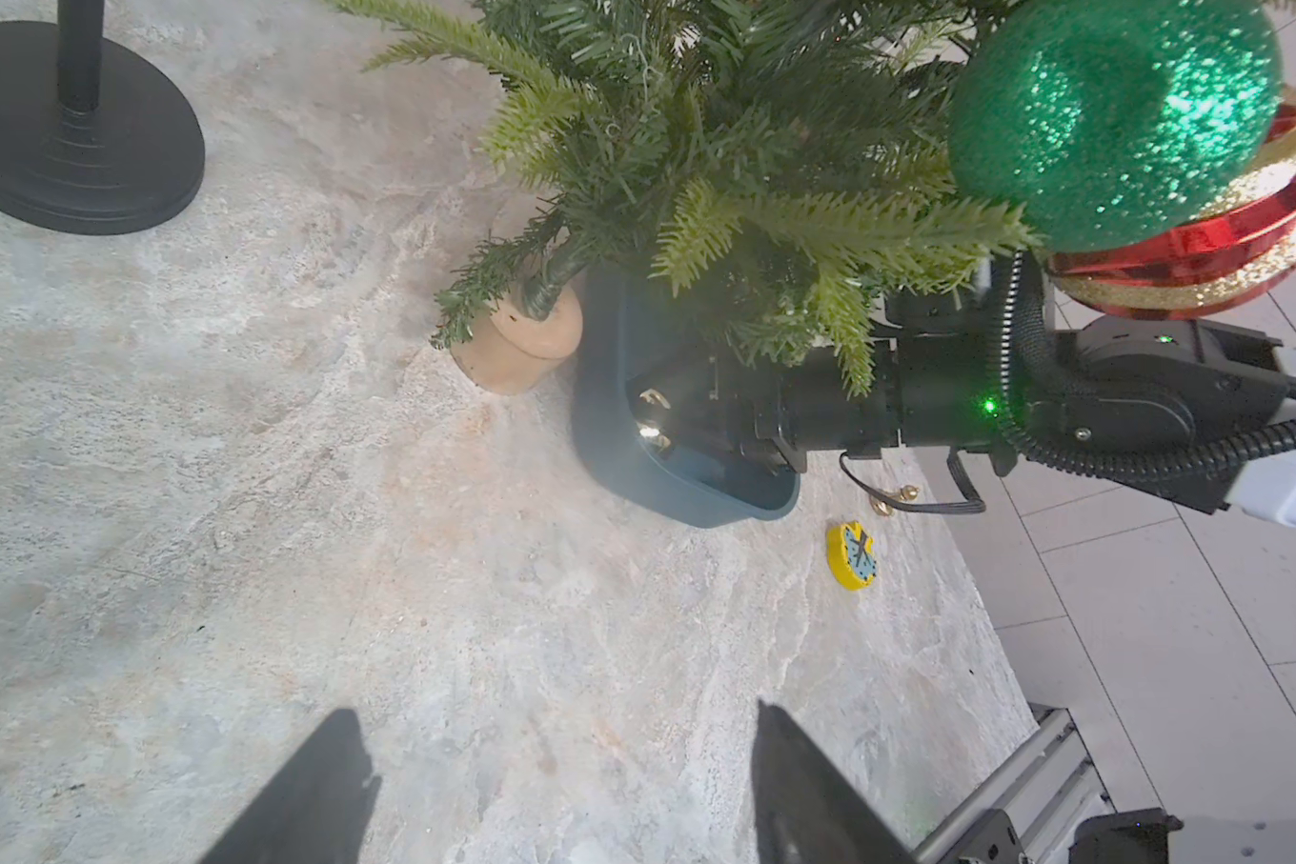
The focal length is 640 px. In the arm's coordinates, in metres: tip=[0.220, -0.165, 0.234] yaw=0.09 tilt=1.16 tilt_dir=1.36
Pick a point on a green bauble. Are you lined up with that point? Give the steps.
Green bauble: pixel (1113, 107)
Spot straight below the gripper: (239, 788)
Error right in the image ≈ 0.075 m
Error up in the image ≈ 0.099 m
Image right, in the arm's axes = (cos(yaw), sin(yaw)) = (cos(0.09), sin(0.09)) = (0.996, 0.090)
Image up, in the arm's axes = (-sin(yaw), cos(yaw)) = (-0.090, 0.996)
Move = error right × image right + error up × image up = 0.075 × (0.996, 0.090) + 0.099 × (-0.090, 0.996) = (0.066, 0.105) m
New position = tip + move = (0.220, -0.165) + (0.066, 0.105) = (0.286, -0.060) m
Length of the move = √(0.066² + 0.105²) = 0.124 m
Lined up (within 0.02 m)? 0.124 ≥ 0.02, so no
